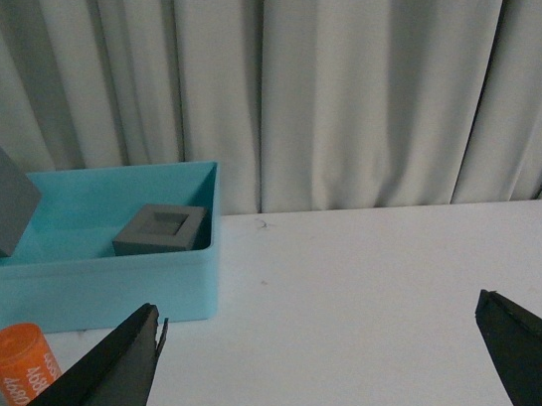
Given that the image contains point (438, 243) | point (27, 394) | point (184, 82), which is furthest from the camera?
point (438, 243)

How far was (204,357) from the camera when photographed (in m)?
0.404

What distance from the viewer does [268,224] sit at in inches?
24.63

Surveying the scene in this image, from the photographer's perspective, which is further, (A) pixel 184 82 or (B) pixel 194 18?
(A) pixel 184 82

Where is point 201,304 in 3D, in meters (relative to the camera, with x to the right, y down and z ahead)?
(-0.076, 0.111, 0.429)

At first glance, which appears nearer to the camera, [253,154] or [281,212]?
[253,154]

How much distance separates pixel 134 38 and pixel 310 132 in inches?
10.26

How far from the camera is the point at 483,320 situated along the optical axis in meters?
0.098

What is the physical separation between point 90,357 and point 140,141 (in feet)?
1.760

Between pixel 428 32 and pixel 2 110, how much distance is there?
0.579 m

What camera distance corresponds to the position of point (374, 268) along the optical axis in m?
0.525

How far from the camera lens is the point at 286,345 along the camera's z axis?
1.367 ft

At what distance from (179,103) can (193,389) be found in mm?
376

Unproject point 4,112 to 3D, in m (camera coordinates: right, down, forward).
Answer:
(-0.367, -0.124, 0.544)

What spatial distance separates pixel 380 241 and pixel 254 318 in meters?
0.233

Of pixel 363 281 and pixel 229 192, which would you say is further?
pixel 229 192

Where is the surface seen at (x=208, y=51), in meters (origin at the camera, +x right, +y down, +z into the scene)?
(-0.081, -0.195, 0.515)

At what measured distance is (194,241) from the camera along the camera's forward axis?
466 millimetres

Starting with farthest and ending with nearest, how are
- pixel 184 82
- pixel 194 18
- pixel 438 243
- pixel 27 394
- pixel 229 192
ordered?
1. pixel 229 192
2. pixel 438 243
3. pixel 184 82
4. pixel 194 18
5. pixel 27 394

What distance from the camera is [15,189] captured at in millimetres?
473

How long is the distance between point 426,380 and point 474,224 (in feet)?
1.048

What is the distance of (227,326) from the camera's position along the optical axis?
1.450 feet

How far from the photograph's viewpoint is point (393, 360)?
39.6cm
